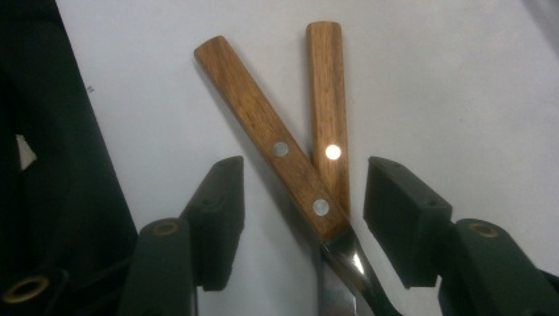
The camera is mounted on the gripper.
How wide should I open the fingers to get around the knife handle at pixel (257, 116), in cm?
about 1.4 cm
